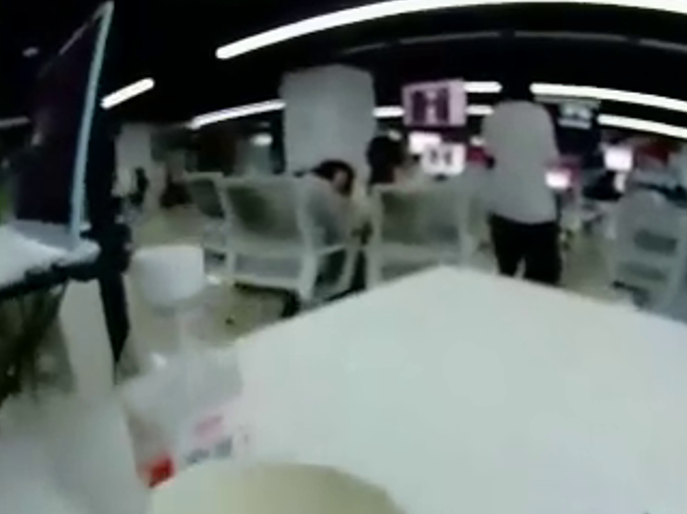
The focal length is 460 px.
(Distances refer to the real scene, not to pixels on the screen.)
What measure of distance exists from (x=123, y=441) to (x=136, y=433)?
0.587 ft

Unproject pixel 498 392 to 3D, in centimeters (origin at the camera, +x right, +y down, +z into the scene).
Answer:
(15.5, 12.5, 41.6)

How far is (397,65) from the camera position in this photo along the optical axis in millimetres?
5822

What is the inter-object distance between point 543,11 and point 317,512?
18.016ft

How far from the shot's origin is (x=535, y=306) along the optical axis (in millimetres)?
689

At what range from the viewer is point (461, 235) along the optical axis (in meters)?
2.011

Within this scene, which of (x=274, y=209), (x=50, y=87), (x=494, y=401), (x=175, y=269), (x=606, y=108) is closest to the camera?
(x=175, y=269)

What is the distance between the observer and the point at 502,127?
2.439 metres

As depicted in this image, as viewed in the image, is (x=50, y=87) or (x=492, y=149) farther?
(x=492, y=149)

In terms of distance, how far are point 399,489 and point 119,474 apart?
0.205 m

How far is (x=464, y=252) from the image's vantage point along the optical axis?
2.035 metres

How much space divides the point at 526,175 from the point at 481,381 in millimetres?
2249

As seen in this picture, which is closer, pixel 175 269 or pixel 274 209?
pixel 175 269

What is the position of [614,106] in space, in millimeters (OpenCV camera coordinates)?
(3538, -2120, 4965)

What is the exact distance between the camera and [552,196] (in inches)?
98.94

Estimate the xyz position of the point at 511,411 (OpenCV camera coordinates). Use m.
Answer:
(0.157, 0.133, 0.379)

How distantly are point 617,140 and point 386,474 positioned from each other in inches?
243.04

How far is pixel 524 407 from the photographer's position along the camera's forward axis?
1.264ft

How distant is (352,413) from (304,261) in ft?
5.278

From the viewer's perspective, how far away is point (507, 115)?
240.9 centimetres

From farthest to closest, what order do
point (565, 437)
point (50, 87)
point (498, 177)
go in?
point (498, 177), point (50, 87), point (565, 437)

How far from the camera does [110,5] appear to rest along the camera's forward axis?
0.346 metres
